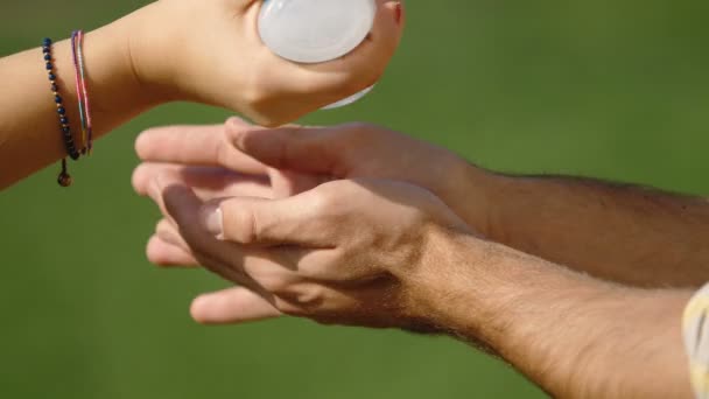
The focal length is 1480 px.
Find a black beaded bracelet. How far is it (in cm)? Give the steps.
Position in the image: (62, 114)
Opposite edges: (47, 39), (70, 184)
Apparent size = √((70 - 47)² + (184 - 39)²) = 147 px
Actual size ≈ 7.3 cm
Depth = focal length × actual size / apparent size = 1480 × 7.3 / 147 = 73.5 cm
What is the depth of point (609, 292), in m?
0.68
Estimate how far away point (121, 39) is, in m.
0.71
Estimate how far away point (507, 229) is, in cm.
87.5
